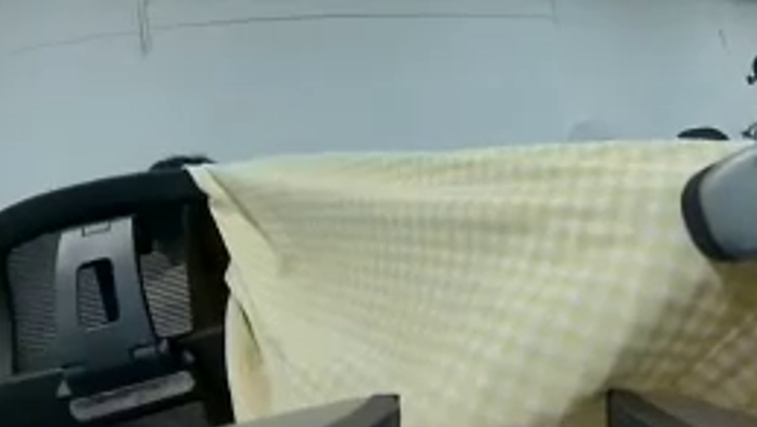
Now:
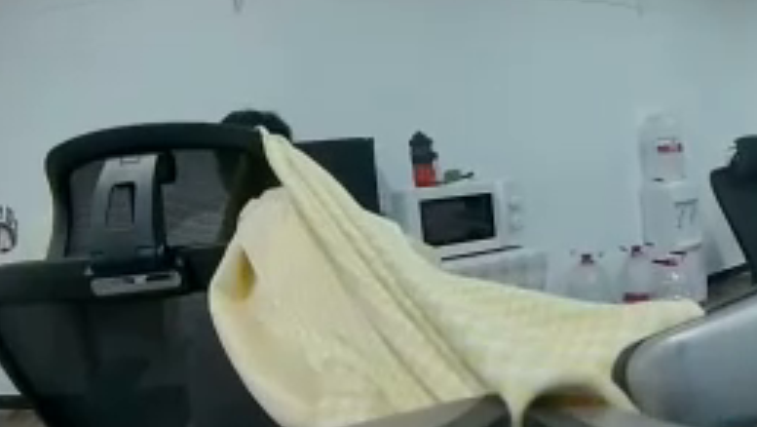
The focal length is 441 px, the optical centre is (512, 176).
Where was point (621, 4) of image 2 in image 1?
[538, 17]
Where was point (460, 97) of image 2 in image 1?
[387, 124]
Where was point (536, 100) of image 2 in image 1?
[467, 121]
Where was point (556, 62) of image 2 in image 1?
[483, 80]
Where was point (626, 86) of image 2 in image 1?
[553, 97]
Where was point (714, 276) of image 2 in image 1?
hidden
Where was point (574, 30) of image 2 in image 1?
[496, 47]
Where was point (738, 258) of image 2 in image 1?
hidden
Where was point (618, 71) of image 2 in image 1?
[543, 83]
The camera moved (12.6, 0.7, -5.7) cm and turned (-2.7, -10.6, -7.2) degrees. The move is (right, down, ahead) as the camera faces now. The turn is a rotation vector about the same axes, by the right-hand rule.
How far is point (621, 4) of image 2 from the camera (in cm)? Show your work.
In image 1: (538, 17)
Lens distortion: too large to triangulate
Depth ≈ 300.5 cm
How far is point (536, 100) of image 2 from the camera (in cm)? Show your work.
In image 1: (467, 121)
Lens distortion: small
Without the rotation = (467, 121) rotated by (2.7, 10.6, 7.2) degrees = (557, 100)
Disparity in x = 557 − 536 = 21 px
Pixels from centre = 557 − 512 = 45 px
Depth = (focal length × move right − pixels from centre × move ahead) / disparity = (441 × 12.6 − 45 × (-5.7)) / 21 = (5556.6 − (-256.5)) / 21 = 5813.1 / 21 = 276.8 cm
